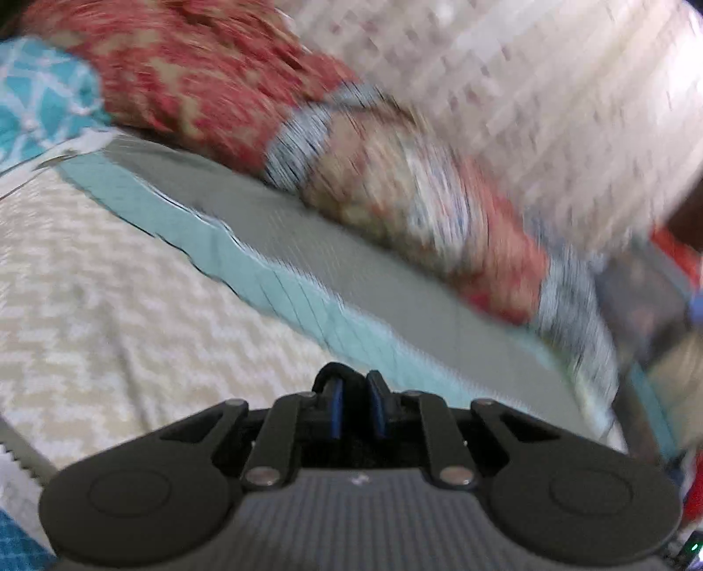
**Question:** What's the depth to the pale curtain at (505, 79)?
**Answer:** Roughly 35.4 inches from the viewpoint.

**Question:** Pixel (333, 229) or pixel (486, 408): which one is nearer the camera?
**Answer:** Pixel (486, 408) is closer.

**Question:** Could you estimate how far the rolled quilt at (360, 171) is from the camera?
**Answer:** 21.4 inches.

**Question:** How much distance separates the camera from pixel (251, 378)?
**Answer:** Depth: 10.5 inches.

**Question:** Does the bed at (110, 308) fall at a range of less than 20 inches from the camera?
**Answer:** Yes

**Question:** Which sits further from the lens, pixel (335, 333) or pixel (305, 536)?
**Answer:** Pixel (335, 333).

**Question:** Please determine whether pixel (295, 63) is closer to the camera than pixel (337, 186).
**Answer:** No

**Question:** Quick check: how far is the rolled quilt at (360, 171) from pixel (333, 229)?
**Answer:** Looks like 4.5 inches.

